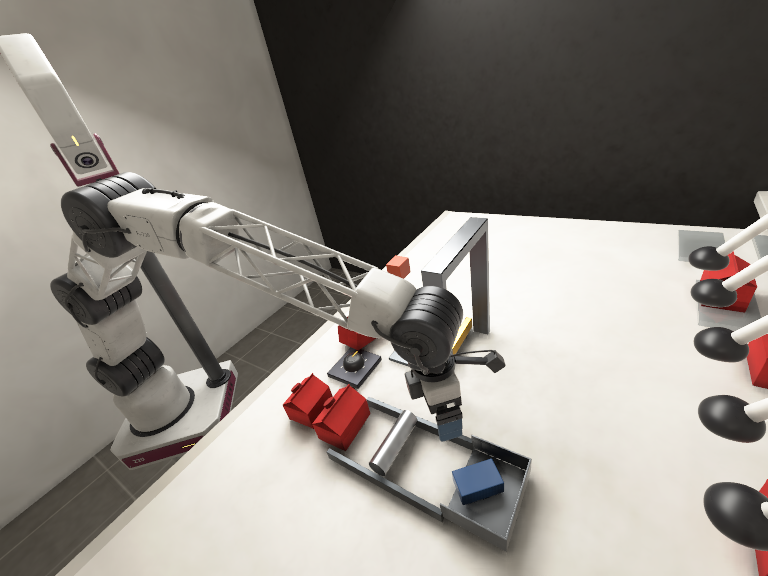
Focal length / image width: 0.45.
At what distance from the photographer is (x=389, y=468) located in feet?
2.69

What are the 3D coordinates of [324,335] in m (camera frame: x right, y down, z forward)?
(-0.213, 0.170, 1.276)

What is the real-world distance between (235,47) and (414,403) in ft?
8.27

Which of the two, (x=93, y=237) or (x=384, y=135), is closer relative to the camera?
(x=93, y=237)

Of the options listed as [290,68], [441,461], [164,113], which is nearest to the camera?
[441,461]

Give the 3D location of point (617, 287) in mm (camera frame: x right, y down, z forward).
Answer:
(795, -2, 1216)

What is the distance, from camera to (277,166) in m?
2.73

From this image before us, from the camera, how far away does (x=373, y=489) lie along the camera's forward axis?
0.79 m

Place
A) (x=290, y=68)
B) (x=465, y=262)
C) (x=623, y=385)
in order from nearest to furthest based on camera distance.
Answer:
(x=623, y=385)
(x=465, y=262)
(x=290, y=68)

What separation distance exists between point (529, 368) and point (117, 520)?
1084mm

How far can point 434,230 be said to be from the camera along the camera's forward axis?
1.85 m

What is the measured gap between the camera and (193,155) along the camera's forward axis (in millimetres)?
2200

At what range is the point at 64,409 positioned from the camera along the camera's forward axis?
187.6cm

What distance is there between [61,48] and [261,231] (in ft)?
4.51

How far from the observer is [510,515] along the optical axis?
2.262 ft

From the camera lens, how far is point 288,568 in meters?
0.69

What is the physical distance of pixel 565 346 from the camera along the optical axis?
103.6 centimetres

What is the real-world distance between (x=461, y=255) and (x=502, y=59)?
1.50 metres

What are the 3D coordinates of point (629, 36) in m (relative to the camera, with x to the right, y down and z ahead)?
(1.032, -1.057, 1.501)

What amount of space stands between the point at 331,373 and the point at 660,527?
2.657 feet

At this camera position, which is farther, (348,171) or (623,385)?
(348,171)

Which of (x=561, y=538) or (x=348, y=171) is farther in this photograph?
(x=348, y=171)

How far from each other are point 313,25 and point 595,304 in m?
2.29
